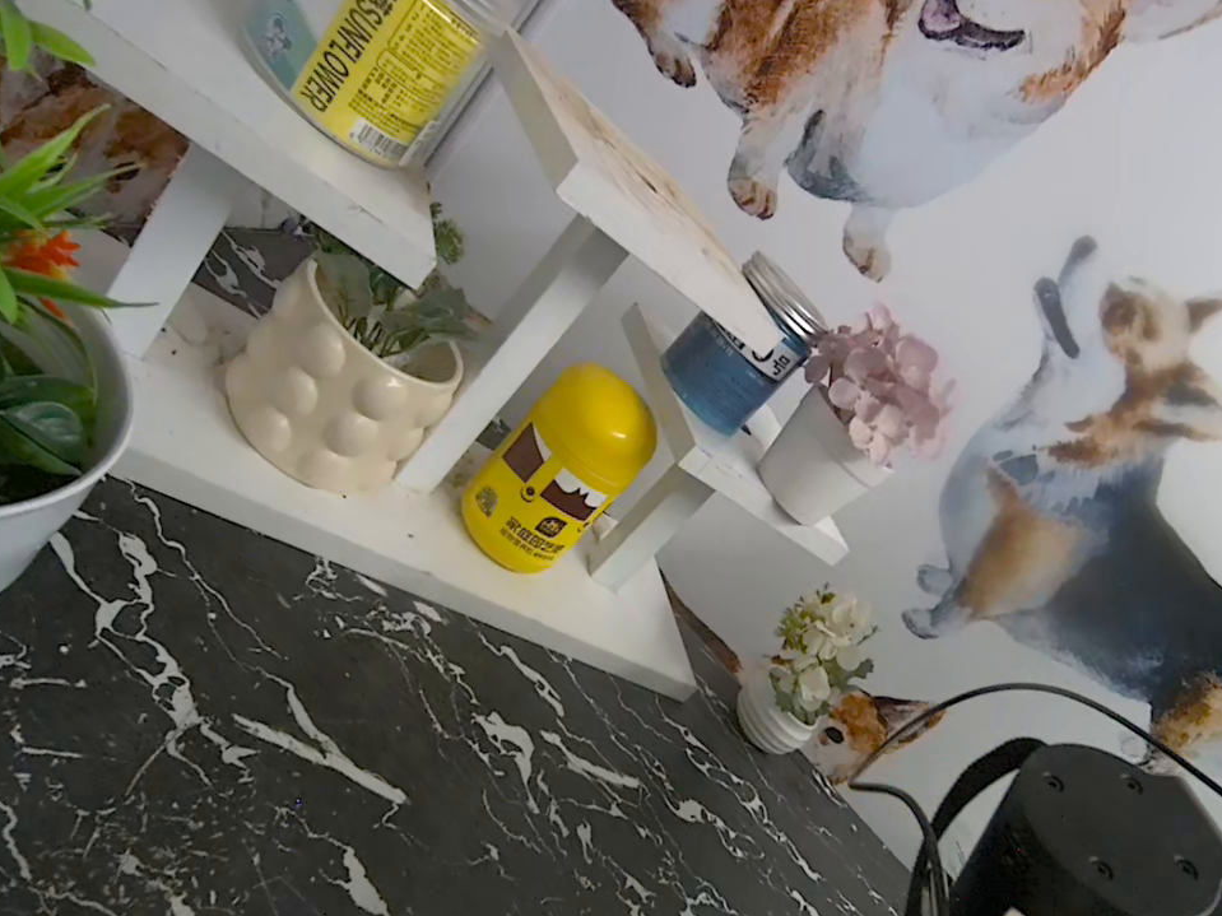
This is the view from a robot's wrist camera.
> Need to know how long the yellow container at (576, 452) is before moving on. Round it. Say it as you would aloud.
Thirteen centimetres.
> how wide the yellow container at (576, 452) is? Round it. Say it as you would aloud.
Seven centimetres.
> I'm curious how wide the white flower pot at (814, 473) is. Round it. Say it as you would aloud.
Six centimetres.
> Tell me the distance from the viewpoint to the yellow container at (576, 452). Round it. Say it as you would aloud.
Forty-nine centimetres.
